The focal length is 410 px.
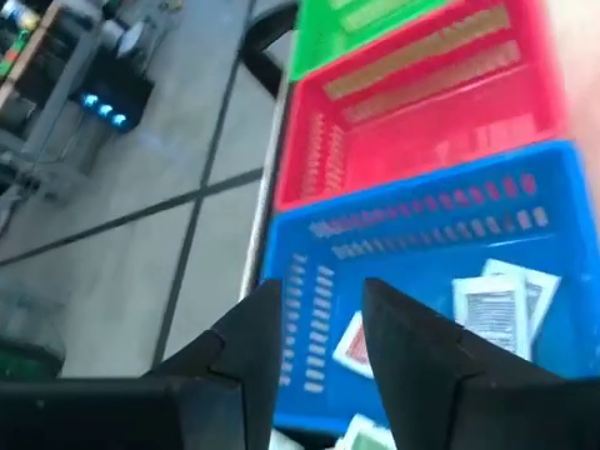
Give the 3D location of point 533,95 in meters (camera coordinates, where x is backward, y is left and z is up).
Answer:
(-0.236, -0.134, 0.074)

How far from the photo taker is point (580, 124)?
216 millimetres

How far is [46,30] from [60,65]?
0.850ft

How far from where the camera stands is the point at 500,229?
20.5cm

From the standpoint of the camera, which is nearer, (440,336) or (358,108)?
(440,336)

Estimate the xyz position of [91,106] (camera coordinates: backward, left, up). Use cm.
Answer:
(-300.9, 157.8, 89.4)

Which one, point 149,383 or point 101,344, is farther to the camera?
point 101,344

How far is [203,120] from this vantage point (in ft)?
8.13

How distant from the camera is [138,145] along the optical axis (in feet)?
9.80

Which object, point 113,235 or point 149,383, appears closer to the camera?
point 149,383

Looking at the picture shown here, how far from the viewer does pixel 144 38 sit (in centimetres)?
371.6

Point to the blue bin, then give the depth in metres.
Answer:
(446,236), 0.221 metres

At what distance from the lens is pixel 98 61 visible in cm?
296.1

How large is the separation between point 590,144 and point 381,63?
0.423 feet

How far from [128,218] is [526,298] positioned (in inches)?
103.63

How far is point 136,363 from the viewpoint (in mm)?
1837

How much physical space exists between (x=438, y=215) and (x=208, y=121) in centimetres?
237.9

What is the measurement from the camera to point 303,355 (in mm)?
227
